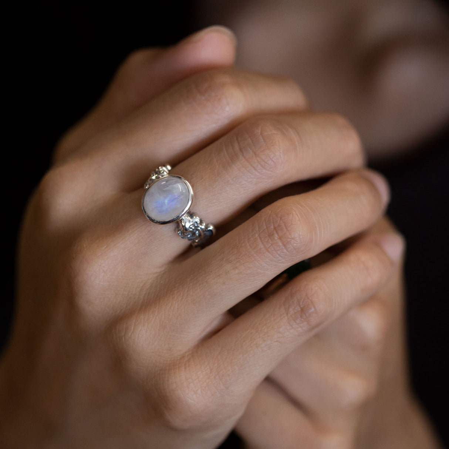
Edge to edge, the silver bezel setting at (183, 211) spans 0.013 m.
